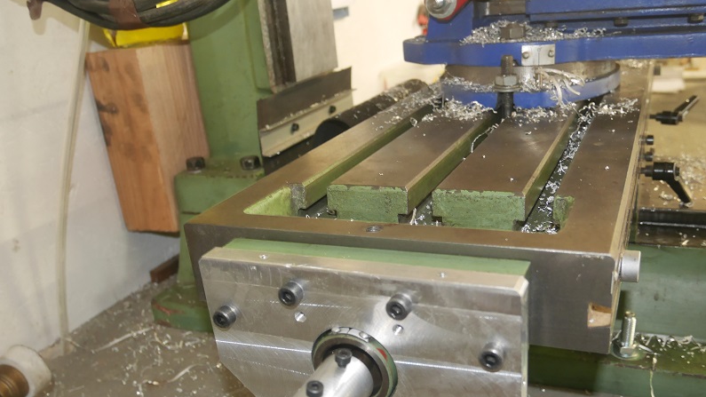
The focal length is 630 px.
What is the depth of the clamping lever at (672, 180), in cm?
44.8
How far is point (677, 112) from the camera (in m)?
0.582
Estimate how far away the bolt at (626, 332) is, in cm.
43.3
